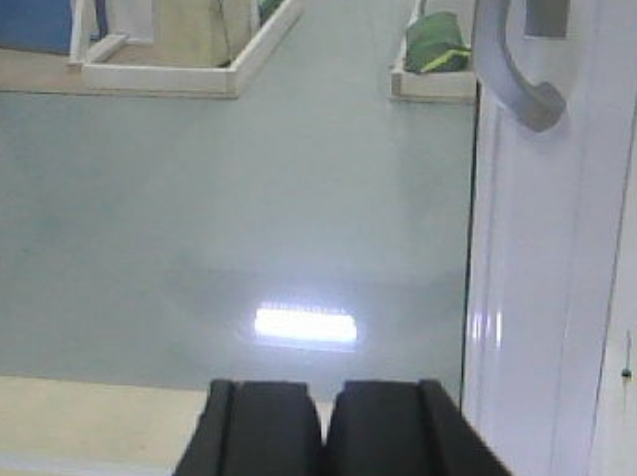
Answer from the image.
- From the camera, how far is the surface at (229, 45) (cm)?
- 67.1cm
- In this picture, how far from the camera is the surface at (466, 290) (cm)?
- 74.5cm
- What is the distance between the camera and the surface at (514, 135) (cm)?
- 65.4cm
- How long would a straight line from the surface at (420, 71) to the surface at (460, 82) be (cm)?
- 3.1cm
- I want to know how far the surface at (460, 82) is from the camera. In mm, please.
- 661mm
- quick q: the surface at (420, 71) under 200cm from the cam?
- yes
